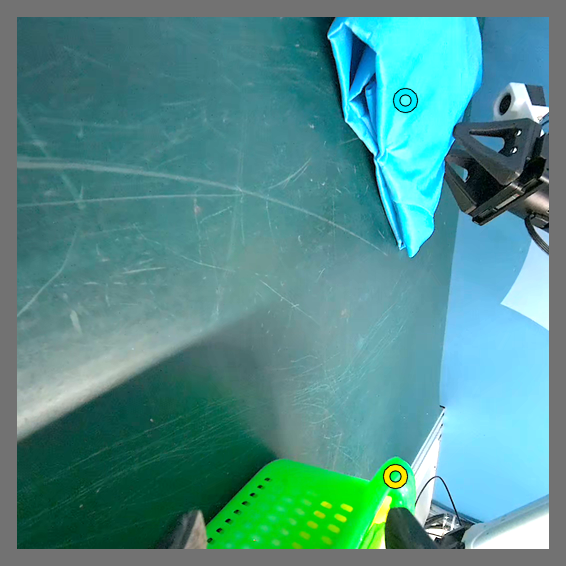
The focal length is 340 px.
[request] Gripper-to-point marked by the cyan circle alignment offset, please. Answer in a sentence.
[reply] I'd say 3.4 in to the right and 4.2 in up.
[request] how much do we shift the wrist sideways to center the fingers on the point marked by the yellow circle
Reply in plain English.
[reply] 2.3 in to the right to line up with the point marked by the yellow circle.
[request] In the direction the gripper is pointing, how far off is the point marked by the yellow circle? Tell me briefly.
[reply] Still 3.0 in.
